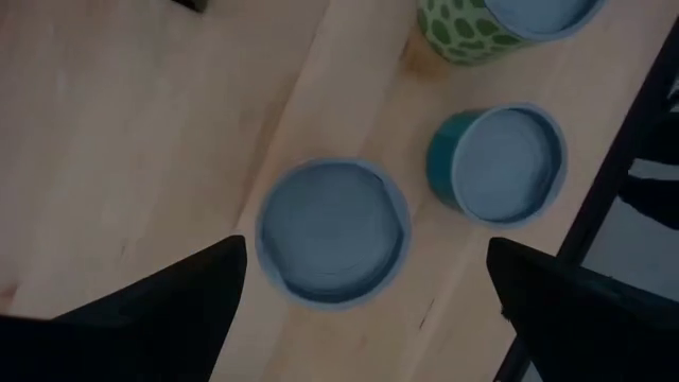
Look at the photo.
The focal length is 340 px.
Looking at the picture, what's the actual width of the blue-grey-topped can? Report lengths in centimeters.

Around 6.4 cm.

